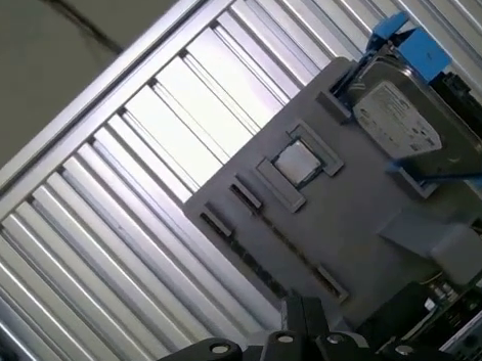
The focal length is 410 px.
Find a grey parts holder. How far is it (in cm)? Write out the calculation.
Location: (303, 200)
Opposite edges: (260, 288), (389, 165)
Apparent span = sqrt((389 - 260)^2 + (288 - 165)^2) = 178 px
Real span: about 16.3 cm
Distance from the camera = focal length * real span / apparent span = 410 * 16.3 / 178 = 37.5 cm
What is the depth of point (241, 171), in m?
0.366
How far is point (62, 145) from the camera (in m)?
0.372
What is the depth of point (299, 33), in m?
0.374
